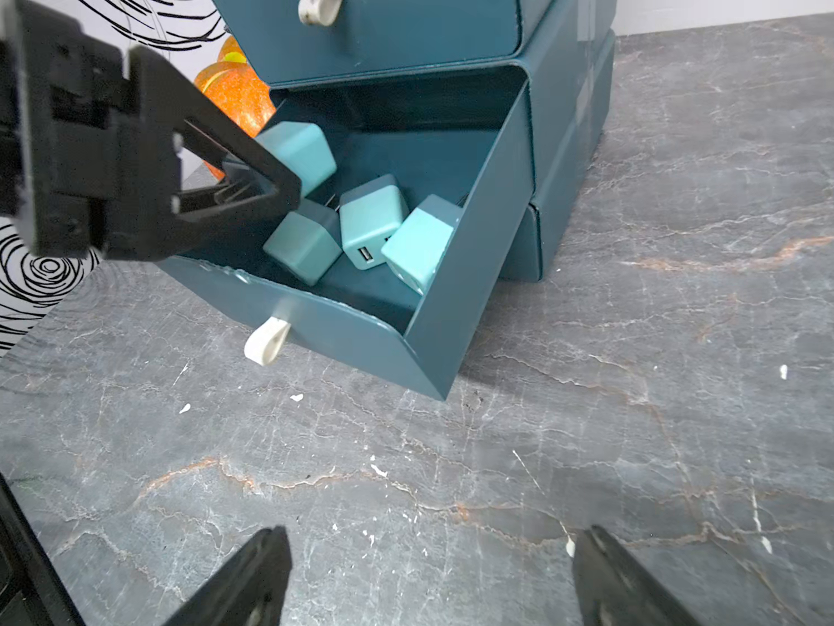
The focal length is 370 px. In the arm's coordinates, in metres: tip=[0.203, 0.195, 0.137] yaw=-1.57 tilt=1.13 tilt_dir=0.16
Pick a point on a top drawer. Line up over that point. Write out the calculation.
Top drawer: at (383, 33)
Going straight down, the gripper lands at: (512, 590)
Error right in the image ≈ -0.012 m
Error up in the image ≈ 0.210 m
Image right, in the arm's axes = (cos(yaw), sin(yaw)) = (cos(-1.57), sin(-1.57)) = (0.001, -1.000)
Image up, in the arm's axes = (-sin(yaw), cos(yaw)) = (1.000, 0.001)
Move = error right × image right + error up × image up = -0.012 × (0.001, -1.000) + 0.210 × (1.000, 0.001) = (0.210, 0.012) m
Target = tip + move = (0.203, 0.195) + (0.210, 0.012) = (0.413, 0.207) m
Distance to move = √(0.210² + 0.012²) = 0.210 m
Lined up already (within 0.02 m)? 0.210 ≥ 0.02, so no
